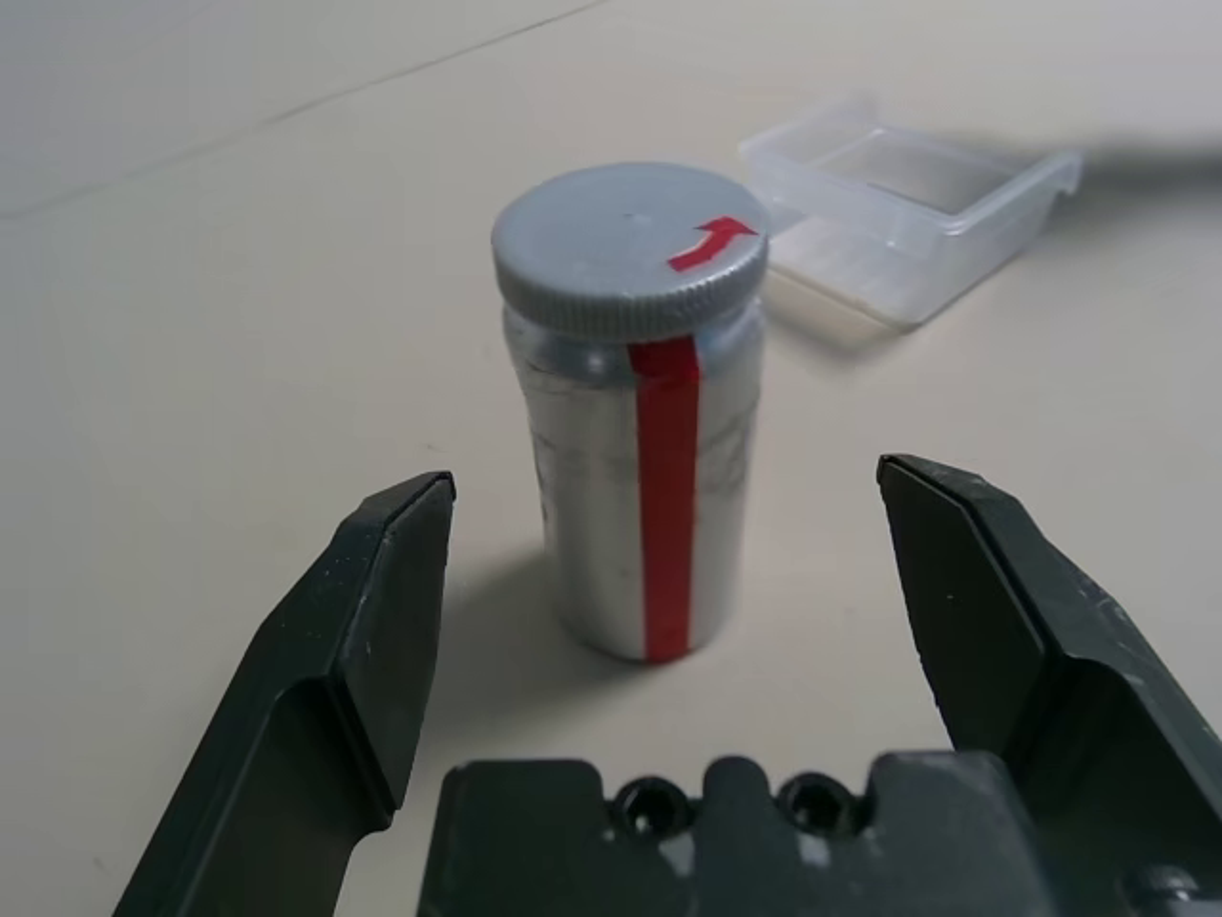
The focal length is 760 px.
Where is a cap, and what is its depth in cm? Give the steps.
Pixel: (663, 281)
Opposite edges: (493, 252), (766, 252)
Size in pixels = 766 - 493 = 273 px
Actual size ≈ 4.9 cm
Distance = focal length * actual size / size in pixels = 760 * 4.9 / 273 = 13.6 cm
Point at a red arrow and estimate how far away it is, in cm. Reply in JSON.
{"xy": [722, 228], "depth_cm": 13.7}
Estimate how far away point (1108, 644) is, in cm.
7.7
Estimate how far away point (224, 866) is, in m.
0.065
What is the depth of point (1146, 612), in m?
0.219
